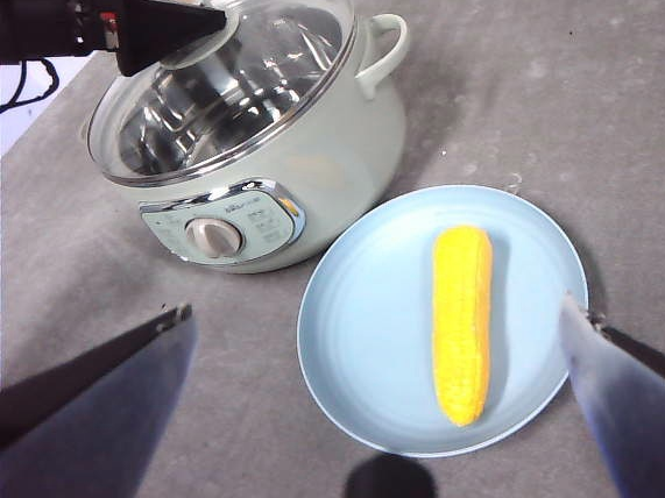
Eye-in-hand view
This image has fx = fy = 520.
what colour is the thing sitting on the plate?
it's bright yellow.
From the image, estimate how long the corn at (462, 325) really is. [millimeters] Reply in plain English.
I make the corn at (462, 325) about 131mm.
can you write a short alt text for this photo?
a corn cob on a plate next to an electric pot with a clear lid, on a grey surface.
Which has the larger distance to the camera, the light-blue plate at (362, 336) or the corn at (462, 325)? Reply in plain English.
That would be the light-blue plate.
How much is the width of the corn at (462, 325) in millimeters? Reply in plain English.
About 36mm across.
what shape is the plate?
round
